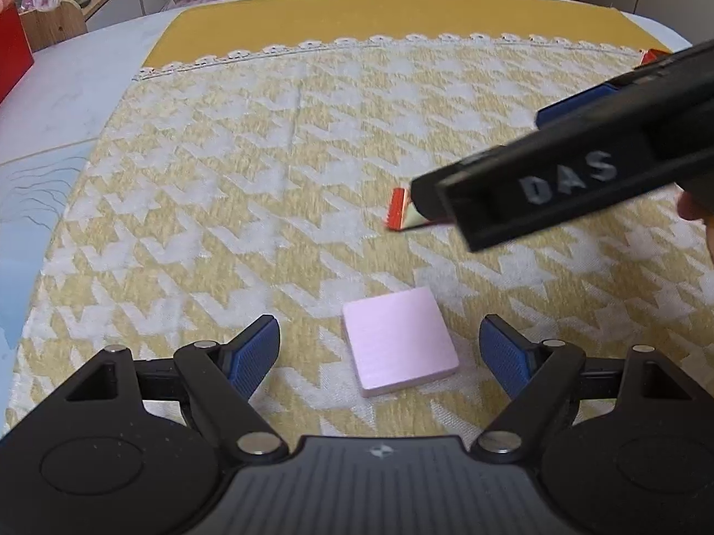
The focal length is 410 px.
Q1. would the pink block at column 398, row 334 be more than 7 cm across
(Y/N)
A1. N

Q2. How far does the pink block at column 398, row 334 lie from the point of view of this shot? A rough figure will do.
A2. Roughly 0.17 m.

